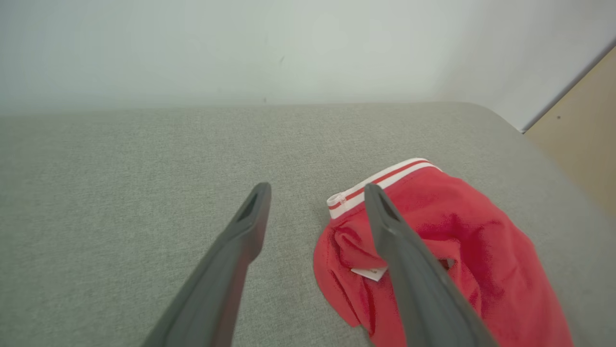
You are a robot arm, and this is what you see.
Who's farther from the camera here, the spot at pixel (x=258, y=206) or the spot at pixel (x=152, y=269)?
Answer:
The spot at pixel (x=152, y=269).
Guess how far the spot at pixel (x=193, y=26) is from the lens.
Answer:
37.9 cm.
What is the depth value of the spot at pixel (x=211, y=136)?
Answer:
27.6 cm.
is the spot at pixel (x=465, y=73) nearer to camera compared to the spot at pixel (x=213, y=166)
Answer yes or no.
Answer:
No.
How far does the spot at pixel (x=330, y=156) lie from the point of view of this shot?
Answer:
29.4 cm.
